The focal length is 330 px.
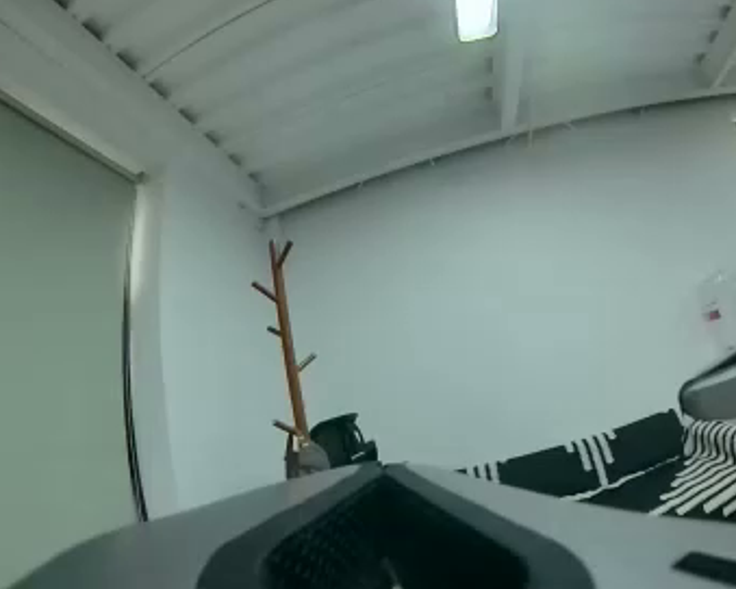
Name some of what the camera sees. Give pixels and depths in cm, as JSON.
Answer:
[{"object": "coat stand", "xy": [287, 359], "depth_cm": 92.3}]

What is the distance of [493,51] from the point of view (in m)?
1.663

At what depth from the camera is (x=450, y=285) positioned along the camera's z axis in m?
2.130

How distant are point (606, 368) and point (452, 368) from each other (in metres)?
0.984

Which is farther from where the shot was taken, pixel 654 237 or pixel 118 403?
pixel 654 237

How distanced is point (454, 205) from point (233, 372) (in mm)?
1829

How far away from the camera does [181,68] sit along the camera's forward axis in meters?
1.441

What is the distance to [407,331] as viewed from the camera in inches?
84.64

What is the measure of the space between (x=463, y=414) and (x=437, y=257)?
3.438 feet

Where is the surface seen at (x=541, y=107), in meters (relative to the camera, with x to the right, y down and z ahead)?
(1.269, -1.385, 2.040)

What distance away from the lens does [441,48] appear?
1.644 metres

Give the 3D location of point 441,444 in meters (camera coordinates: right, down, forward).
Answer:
(0.461, 0.948, 1.923)

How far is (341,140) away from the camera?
88.44 inches

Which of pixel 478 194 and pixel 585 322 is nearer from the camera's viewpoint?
pixel 585 322

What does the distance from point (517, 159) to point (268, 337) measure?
223.5cm

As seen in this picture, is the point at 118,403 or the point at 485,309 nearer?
the point at 118,403

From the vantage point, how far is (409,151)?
2.241 m

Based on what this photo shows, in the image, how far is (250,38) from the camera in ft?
4.563
